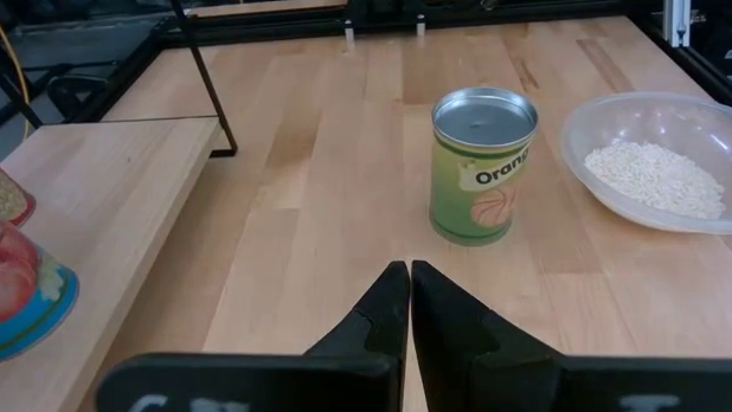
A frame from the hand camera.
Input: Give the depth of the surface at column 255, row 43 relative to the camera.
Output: 609 mm
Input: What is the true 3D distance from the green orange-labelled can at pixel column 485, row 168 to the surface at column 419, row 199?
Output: 100 mm
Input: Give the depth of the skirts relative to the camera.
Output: I can't find the skirts in this picture.
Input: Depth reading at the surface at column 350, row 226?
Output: 326 mm
